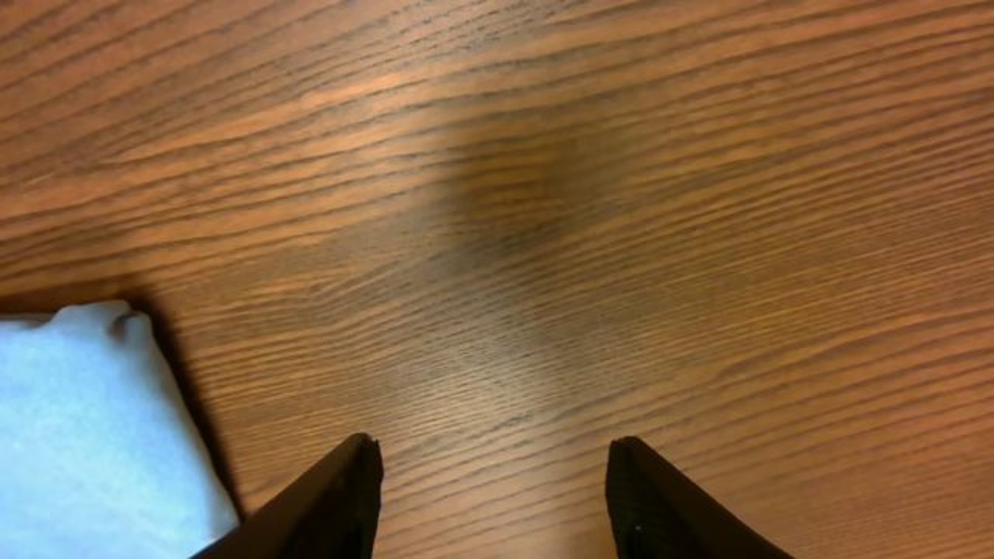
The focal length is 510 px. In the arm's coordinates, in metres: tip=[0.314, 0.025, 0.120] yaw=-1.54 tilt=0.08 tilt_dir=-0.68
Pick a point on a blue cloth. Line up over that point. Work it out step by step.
Blue cloth: pixel (112, 491)
Spot straight below the gripper: (477, 252)
Offset right in the image ≈ -0.184 m
Offset up in the image ≈ -0.124 m
Image right, in the arm's axes = (cos(yaw), sin(yaw)) = (cos(-1.54), sin(-1.54)) = (0.031, -1.000)
Image up, in the arm's axes = (-sin(yaw), cos(yaw)) = (1.000, 0.031)
Move = offset right × image right + offset up × image up = -0.184 × (0.031, -1.000) + (-0.124) × (1.000, 0.031) = (-0.130, 0.180) m
New position = tip + move = (0.314, 0.025) + (-0.130, 0.180) = (0.184, 0.205) m
Distance to move = √((-0.130)² + 0.180²) = 0.222 m
Lined up before the move (within 0.02 m)? 0.222 ≥ 0.02, so no
